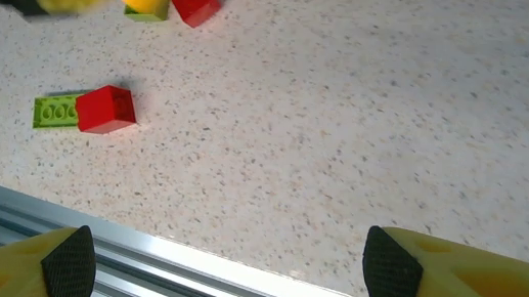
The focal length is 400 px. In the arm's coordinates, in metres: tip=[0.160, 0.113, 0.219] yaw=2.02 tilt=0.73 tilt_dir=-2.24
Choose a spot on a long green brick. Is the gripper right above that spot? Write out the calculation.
Long green brick: pixel (55, 112)
Where the gripper would land: (338, 196)
Gap right in the picture ≈ -0.257 m
Gap up in the picture ≈ 0.076 m
Picture right, in the arm's axes = (cos(yaw), sin(yaw)) = (cos(2.02), sin(2.02)) = (-0.434, 0.901)
Picture up, in the arm's axes = (-sin(yaw), cos(yaw)) = (-0.901, -0.434)
Move = gap right × picture right + gap up × picture up = -0.257 × (-0.434, 0.901) + 0.076 × (-0.901, -0.434) = (0.043, -0.265) m
Target = tip + move = (0.160, 0.113) + (0.043, -0.265) = (0.203, -0.152) m
Length of the move = √(0.043² + (-0.265)²) = 0.268 m
Lined up (within 0.02 m)? 0.268 ≥ 0.02, so no
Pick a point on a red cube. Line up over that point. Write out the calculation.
Red cube: pixel (105, 109)
Where the gripper would land: (338, 196)
Gap right in the picture ≈ -0.182 m
Gap up in the picture ≈ 0.071 m
Picture right, in the arm's axes = (cos(yaw), sin(yaw)) = (cos(2.02), sin(2.02)) = (-0.434, 0.901)
Picture up, in the arm's axes = (-sin(yaw), cos(yaw)) = (-0.901, -0.434)
Move = gap right × picture right + gap up × picture up = -0.182 × (-0.434, 0.901) + 0.071 × (-0.901, -0.434) = (0.015, -0.195) m
Target = tip + move = (0.160, 0.113) + (0.015, -0.195) = (0.175, -0.082) m
Length of the move = √(0.015² + (-0.195)²) = 0.196 m
Already lined up (within 0.02 m)? 0.196 ≥ 0.02, so no
